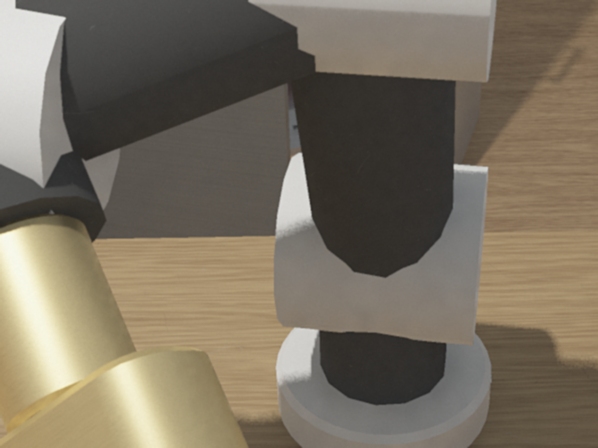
Q: Which is further into the scene, the point at (x=402, y=378) or the point at (x=199, y=223)?
A: The point at (x=199, y=223) is further away.
Q: How far off is the point at (x=440, y=428) from whoever took this picture? No need to be exact.
A: About 0.72 meters from the camera.
Q: Who's farther from the camera here, the point at (x=486, y=406) or the point at (x=402, y=117)?
A: The point at (x=486, y=406) is further.
Q: Need the closer of the point at (x=566, y=369) and the point at (x=366, y=311) to the camera.
A: The point at (x=366, y=311) is nearer the lens.
